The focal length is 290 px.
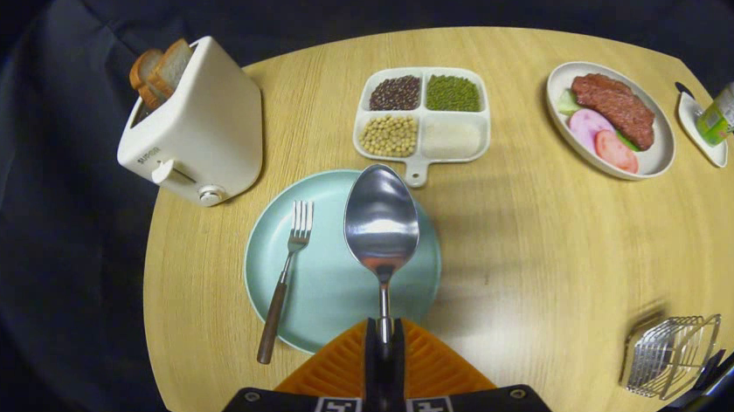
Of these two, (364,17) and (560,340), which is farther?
(364,17)

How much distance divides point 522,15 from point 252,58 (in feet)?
2.170

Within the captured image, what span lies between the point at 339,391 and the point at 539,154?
32.3cm

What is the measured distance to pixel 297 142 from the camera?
0.369m

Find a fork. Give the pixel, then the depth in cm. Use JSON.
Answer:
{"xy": [284, 278], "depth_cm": 26.9}

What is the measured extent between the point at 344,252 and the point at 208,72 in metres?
0.280

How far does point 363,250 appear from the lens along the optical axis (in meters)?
0.156

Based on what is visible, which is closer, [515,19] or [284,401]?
[284,401]

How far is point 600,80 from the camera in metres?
0.257

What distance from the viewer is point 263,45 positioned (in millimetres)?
575

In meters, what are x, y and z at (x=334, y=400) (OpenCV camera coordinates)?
(-0.011, 0.066, 0.066)

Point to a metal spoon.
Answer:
[381, 223]

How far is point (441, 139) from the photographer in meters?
0.309

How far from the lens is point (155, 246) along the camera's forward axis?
0.366 metres

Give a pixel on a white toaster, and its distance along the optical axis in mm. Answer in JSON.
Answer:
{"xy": [195, 129], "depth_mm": 229}

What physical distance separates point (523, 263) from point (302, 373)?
24.2 cm

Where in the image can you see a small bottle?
(725,109)

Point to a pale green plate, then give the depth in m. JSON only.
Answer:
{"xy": [326, 291], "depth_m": 0.279}

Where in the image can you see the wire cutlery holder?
[671,356]

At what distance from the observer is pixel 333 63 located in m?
0.422

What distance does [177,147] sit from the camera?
0.225 m

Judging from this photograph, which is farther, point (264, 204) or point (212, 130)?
point (264, 204)

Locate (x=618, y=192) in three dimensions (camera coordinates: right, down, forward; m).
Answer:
(0.288, -0.018, 0.236)
